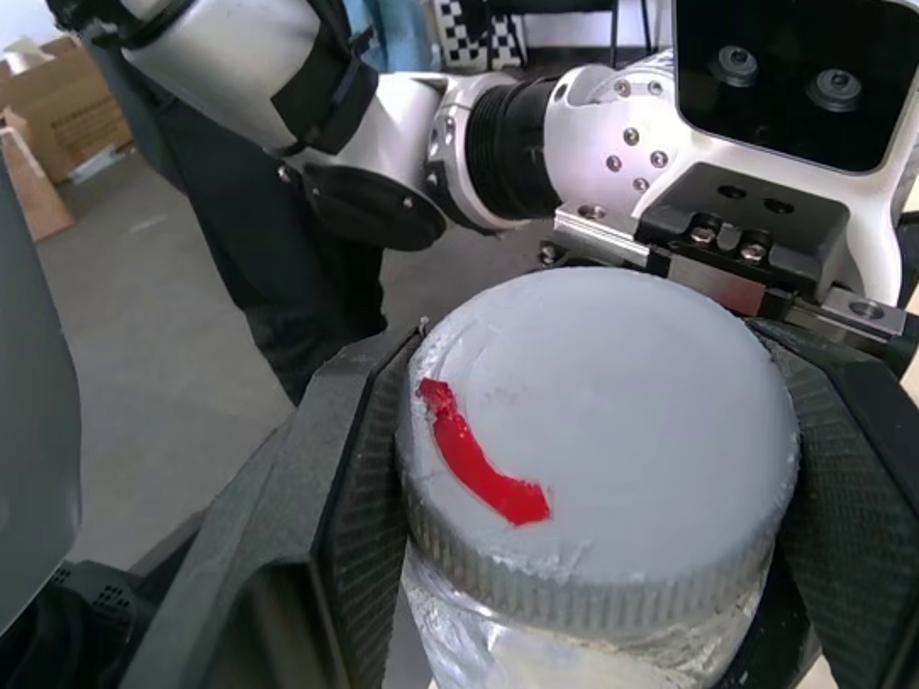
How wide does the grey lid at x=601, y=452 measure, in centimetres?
4 cm or so.
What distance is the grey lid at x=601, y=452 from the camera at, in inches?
Roughly 3 in from the viewpoint.
